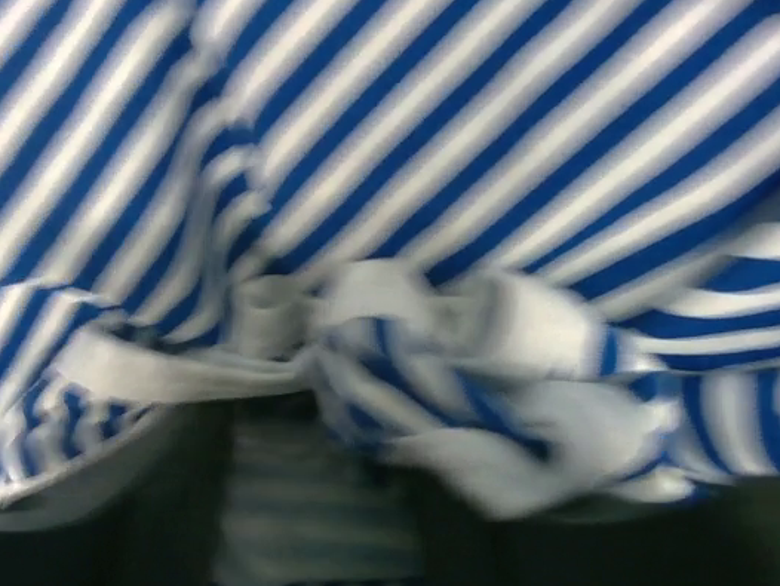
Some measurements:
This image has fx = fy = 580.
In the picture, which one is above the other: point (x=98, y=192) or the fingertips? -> point (x=98, y=192)
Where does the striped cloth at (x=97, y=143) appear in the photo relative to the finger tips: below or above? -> above
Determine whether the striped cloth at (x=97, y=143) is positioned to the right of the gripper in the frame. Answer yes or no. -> no
